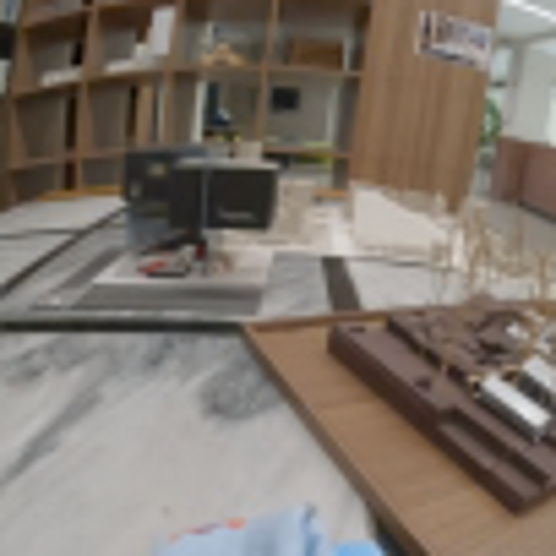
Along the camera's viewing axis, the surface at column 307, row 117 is 6.6 meters out.
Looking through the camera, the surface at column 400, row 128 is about 2.6 meters away.
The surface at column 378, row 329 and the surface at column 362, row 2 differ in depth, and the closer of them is the surface at column 378, row 329.
